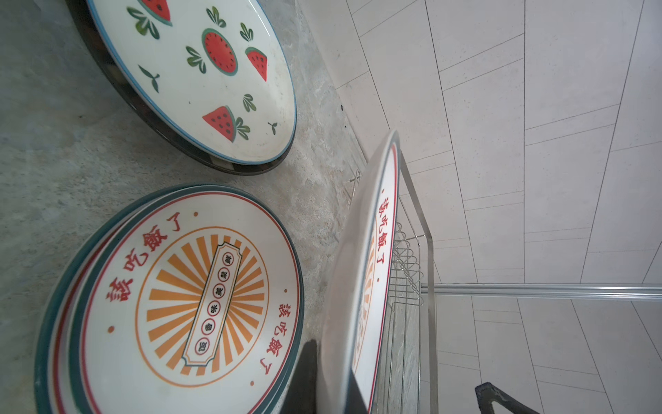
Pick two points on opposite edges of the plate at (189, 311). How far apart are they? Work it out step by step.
True span ≈ 17.7 cm
Edge pixels: (79, 299), (303, 298)
Span in the image = √((303 − 79)² + (299 − 298)²) = 224 px
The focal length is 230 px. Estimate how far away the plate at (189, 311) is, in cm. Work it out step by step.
Distance = focal length × true span ÷ span in the image = 230 × 17.7 ÷ 224 = 18.2 cm
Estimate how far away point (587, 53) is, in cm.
38.5
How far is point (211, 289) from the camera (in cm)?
18.7
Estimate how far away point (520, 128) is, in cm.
48.8
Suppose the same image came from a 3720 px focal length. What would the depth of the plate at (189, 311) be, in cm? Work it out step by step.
Distance = focal length × true span ÷ span in the image = 3720 × 17.7 ÷ 224 = 293.9 cm
